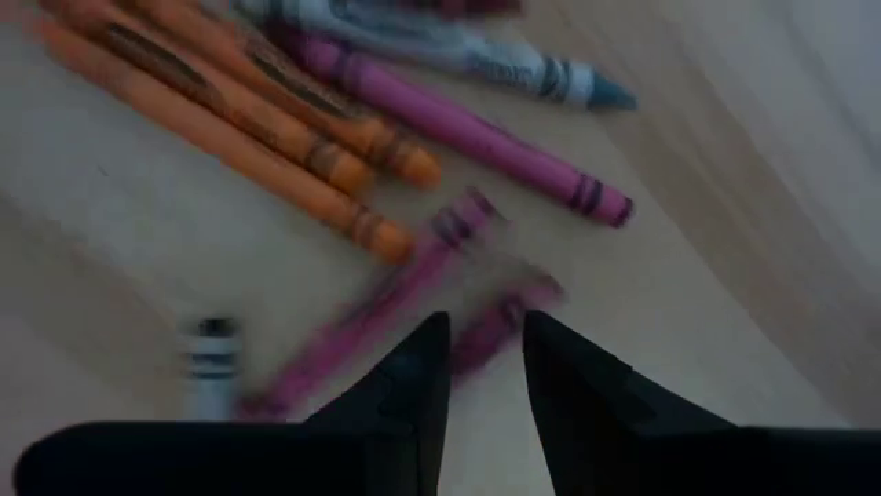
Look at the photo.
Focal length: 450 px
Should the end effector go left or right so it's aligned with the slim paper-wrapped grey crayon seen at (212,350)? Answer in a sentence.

With the gripper as reference, the slim paper-wrapped grey crayon seen at (212,350) sits to the left.

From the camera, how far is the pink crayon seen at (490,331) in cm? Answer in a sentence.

Looking through the camera, the pink crayon seen at (490,331) is about 10.9 cm away.

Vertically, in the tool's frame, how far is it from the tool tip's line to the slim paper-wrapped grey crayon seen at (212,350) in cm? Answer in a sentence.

On the wrist cam picture, the slim paper-wrapped grey crayon seen at (212,350) is away from where the fingers aim, vertically, by 0.2 cm down.

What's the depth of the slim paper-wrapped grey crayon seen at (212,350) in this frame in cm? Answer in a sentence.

From where the picture was taken, the slim paper-wrapped grey crayon seen at (212,350) is about 10.3 cm away.

